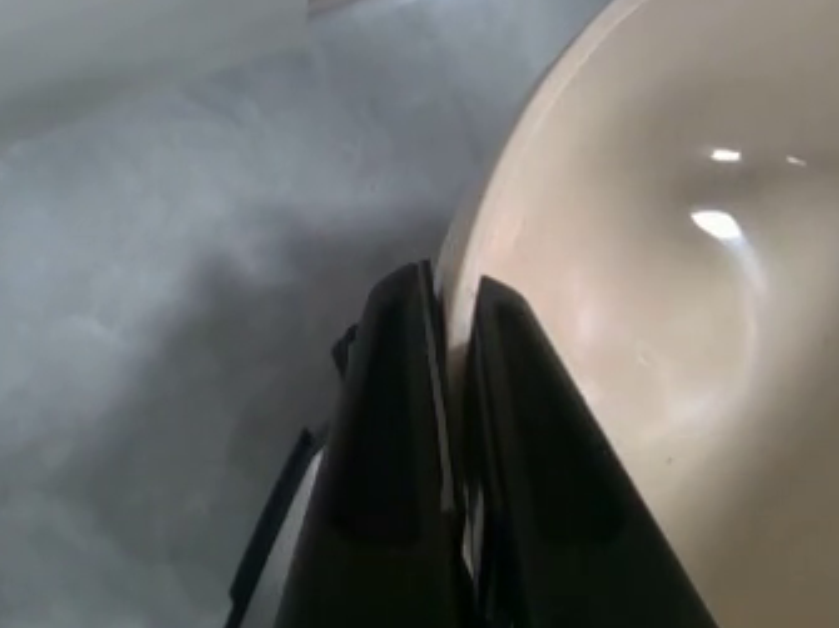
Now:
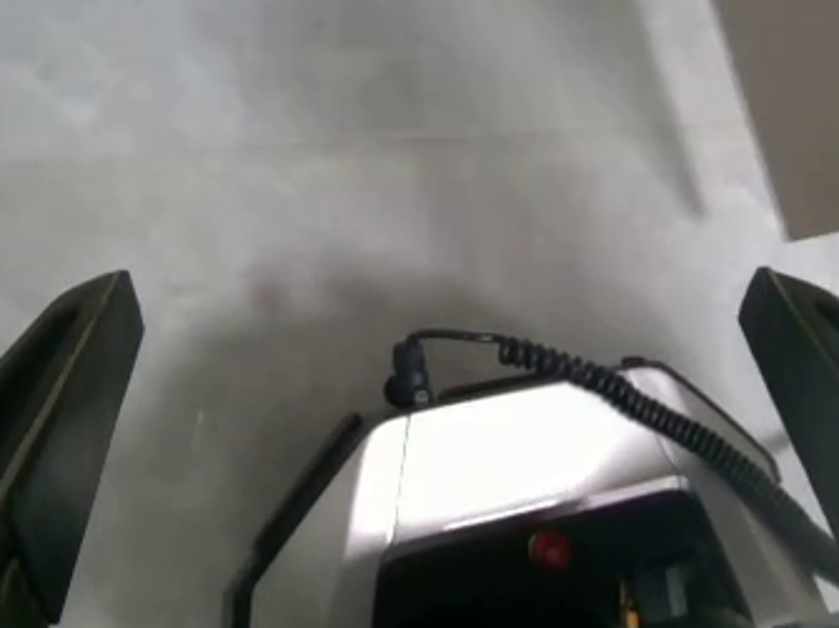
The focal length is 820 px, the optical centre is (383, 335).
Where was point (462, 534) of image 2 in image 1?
out of view
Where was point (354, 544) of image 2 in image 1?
out of view
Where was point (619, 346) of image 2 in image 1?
hidden
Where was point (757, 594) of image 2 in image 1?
out of view
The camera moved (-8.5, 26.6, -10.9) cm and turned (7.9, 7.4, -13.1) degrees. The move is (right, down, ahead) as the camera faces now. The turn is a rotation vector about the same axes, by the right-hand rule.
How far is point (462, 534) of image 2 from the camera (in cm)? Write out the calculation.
In image 1: out of view, so can't triangulate
Depth by eye ≈ 56.6 cm
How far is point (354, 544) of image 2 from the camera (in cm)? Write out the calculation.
In image 1: out of view, so can't triangulate
Depth by eye ≈ 54.6 cm
